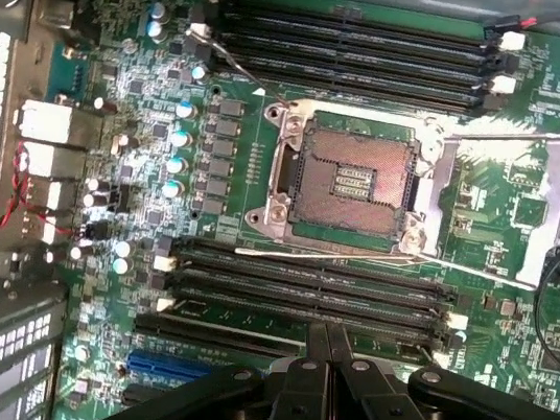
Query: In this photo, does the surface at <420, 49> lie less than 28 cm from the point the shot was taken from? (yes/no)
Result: Yes
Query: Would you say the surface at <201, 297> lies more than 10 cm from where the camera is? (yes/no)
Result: Yes
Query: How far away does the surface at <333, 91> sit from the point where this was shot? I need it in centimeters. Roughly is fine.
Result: The surface at <333, 91> sits about 21 cm away.
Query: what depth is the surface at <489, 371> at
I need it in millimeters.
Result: The camera is 210 mm from the surface at <489, 371>.
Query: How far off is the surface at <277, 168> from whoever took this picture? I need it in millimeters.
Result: Estimated at 215 mm.
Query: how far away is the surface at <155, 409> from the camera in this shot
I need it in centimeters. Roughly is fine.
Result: Its depth is about 9 cm.
